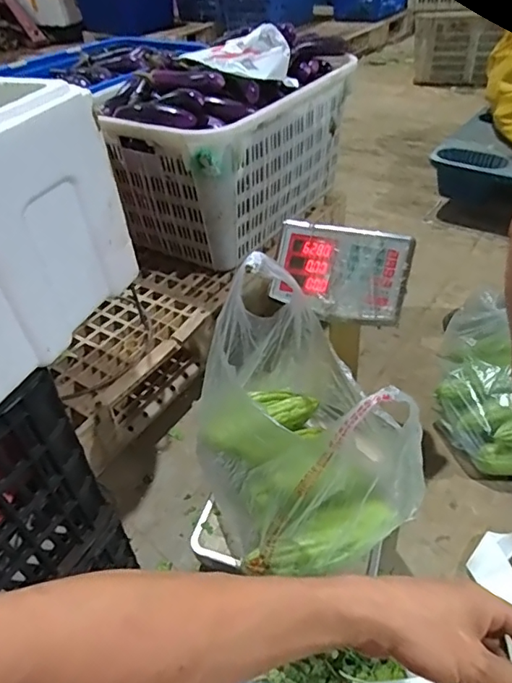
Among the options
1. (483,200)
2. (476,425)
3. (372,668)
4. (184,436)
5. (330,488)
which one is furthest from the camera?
(483,200)

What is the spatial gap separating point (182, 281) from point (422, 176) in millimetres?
1227

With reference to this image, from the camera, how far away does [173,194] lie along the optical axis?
1154mm

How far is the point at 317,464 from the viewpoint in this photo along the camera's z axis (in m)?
0.572

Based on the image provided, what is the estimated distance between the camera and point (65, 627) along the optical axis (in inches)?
10.85

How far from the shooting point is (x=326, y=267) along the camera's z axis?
88.5cm

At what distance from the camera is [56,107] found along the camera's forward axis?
0.413 meters

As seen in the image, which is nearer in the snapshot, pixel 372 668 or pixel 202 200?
pixel 372 668

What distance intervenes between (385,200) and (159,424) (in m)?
1.228

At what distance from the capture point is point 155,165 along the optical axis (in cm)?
112.0

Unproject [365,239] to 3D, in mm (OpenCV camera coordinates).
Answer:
(190, -177, 861)

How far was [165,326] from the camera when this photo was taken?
1.124 meters

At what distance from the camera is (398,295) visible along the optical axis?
843mm

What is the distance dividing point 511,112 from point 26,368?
1.745m

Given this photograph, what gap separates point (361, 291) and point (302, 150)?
0.585m

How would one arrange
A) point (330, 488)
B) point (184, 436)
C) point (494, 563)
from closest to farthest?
point (330, 488) < point (494, 563) < point (184, 436)

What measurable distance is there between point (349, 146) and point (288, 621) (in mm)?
2072

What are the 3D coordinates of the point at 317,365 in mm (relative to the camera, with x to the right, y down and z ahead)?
(99, 39, 803)

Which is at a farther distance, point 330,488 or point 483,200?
point 483,200

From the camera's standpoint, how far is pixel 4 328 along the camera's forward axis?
0.411 m

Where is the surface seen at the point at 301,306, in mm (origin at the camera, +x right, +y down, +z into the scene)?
(67, -51, 720)

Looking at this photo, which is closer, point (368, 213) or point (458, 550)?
point (458, 550)

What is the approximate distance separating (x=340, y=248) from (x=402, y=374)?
1.375 feet
